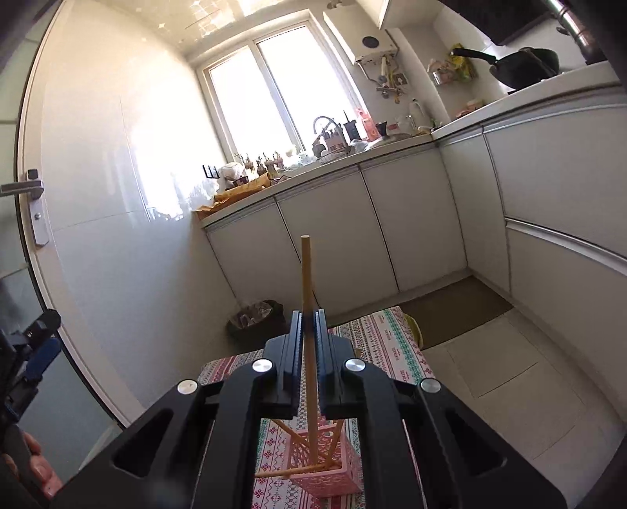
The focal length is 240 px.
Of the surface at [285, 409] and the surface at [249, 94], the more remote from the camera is the surface at [249, 94].
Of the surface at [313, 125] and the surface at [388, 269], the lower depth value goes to the surface at [388, 269].
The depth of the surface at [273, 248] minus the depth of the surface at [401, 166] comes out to 157 mm.
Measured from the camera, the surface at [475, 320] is 798 mm away.
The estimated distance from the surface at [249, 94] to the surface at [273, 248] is 1322 mm.
